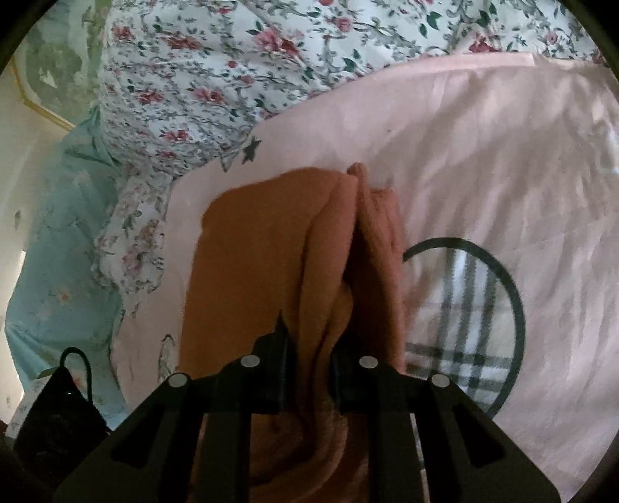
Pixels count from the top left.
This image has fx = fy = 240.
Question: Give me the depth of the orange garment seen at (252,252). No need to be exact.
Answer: Approximately 7 inches.

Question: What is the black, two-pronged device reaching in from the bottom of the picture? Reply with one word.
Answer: Gripper

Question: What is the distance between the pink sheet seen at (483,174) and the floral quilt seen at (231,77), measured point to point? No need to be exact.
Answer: Looks like 11 inches.

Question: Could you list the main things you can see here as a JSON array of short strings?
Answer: ["rust-orange cloth", "pale pink sheet", "white floral fabric", "light blue-green fabric", "black gripper"]

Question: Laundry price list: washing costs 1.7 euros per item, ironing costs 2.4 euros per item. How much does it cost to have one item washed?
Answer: 1.7 euros

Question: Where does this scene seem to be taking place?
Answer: On a bed, indoors

